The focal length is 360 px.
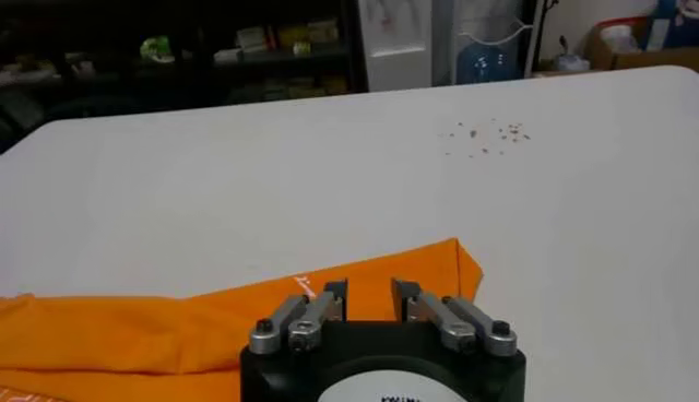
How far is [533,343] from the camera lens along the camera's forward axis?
0.945 feet

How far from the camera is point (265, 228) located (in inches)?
16.91

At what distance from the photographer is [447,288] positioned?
0.331 meters

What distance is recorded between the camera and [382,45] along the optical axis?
5.201 feet

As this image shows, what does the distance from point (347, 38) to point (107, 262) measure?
152.4 centimetres

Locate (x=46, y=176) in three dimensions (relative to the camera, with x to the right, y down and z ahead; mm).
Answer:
(-519, -44, 599)

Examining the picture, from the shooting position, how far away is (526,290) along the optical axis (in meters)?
0.322

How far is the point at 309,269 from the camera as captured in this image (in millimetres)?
375

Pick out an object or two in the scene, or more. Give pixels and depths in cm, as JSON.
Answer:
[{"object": "flat cloth", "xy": [165, 329], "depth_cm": 33.9}]

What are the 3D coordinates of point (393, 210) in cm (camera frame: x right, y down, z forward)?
(4.7, 0.9, 41.9)

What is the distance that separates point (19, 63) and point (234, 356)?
2672 mm

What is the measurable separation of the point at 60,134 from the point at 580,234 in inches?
35.44

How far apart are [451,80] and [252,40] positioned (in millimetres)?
1034

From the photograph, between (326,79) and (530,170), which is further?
(326,79)

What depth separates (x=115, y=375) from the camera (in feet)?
1.020

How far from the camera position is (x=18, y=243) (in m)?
0.481

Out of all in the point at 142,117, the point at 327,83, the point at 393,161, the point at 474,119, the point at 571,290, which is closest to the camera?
the point at 571,290

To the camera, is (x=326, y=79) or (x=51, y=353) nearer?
(x=51, y=353)
